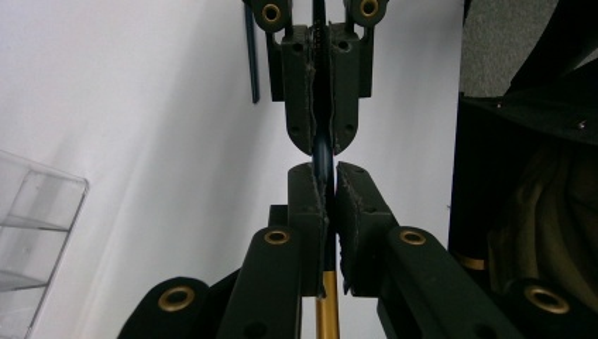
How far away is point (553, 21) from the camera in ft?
1.226

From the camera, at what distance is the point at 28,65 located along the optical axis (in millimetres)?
288

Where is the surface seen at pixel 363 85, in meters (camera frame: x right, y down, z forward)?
(0.024, -0.030, 0.109)

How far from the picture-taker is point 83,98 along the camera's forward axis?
0.905 feet

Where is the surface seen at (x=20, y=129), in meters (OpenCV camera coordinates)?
(-0.247, -0.035, 0.270)

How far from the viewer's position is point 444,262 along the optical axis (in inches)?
2.44

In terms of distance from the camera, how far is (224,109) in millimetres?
267

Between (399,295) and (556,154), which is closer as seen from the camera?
(399,295)

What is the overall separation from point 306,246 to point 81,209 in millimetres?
247

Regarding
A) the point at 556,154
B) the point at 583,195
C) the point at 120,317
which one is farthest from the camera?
the point at 556,154

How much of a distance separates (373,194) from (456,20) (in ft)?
0.914

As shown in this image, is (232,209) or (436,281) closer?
(436,281)

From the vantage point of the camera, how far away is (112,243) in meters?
0.239

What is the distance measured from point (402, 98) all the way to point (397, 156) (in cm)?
5.4

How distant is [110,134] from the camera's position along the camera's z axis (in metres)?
0.265

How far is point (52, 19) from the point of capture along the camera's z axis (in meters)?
0.301

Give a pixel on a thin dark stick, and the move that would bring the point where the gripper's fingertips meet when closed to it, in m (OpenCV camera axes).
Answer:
[251, 57], offset (-0.052, -0.108, 0.164)

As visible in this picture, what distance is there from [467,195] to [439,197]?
142 mm
